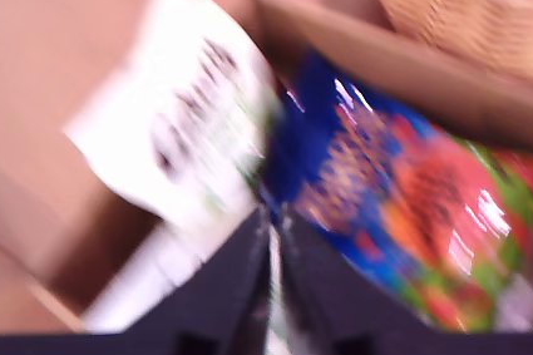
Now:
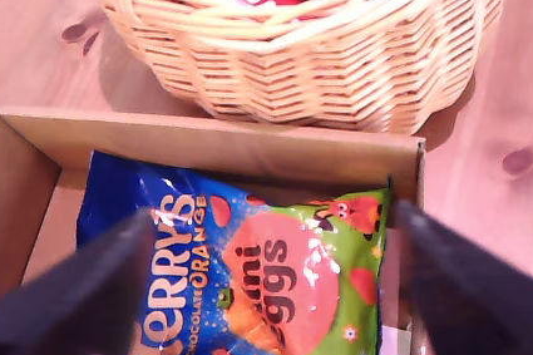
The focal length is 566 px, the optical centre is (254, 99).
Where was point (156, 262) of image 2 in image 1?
[331, 146]
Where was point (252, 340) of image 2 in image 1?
[399, 234]
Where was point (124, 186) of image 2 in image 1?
[324, 82]
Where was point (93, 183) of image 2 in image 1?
[301, 69]
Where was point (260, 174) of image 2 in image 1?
[443, 111]
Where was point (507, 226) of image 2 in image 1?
out of view
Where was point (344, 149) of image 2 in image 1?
out of view
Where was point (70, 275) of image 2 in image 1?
on the gripper
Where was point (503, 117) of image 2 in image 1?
out of view
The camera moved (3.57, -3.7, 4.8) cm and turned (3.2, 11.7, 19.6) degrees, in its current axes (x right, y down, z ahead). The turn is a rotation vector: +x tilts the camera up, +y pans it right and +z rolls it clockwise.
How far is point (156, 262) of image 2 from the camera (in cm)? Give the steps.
In image 1: (331, 146)
Lens distortion: small
Corrected for the turn = (331, 146) rotated by (-3.2, -11.7, -19.6) degrees = (234, 168)
Parallax in y = 168 − 262 = -94 px
Pixels from centre = 168 − 99 = 69 px
Depth = (focal length × move down − pixels from centre × move ahead) ÷ parallax = (566 × (-3.7) − 69 × 4.8) ÷ (-94) = (-2094.2 − 331.2) ÷ (-94) = -2425.4 ÷ (-94) = 25.8 cm
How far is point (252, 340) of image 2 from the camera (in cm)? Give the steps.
In image 1: (399, 234)
Lens distortion: small
Corrected for the turn = (399, 234) rotated by (-3.2, -11.7, -19.6) degrees = (324, 225)
Parallax in y = 225 − 340 = -115 px
Pixels from centre = 225 − 99 = 126 px
Depth = (focal length × move down − pixels from centre × move ahead) ÷ parallax = (566 × (-3.7) − 126 × 4.8) ÷ (-115) = (-2094.2 − 604.8) ÷ (-115) = -2699 ÷ (-115) = 23.5 cm
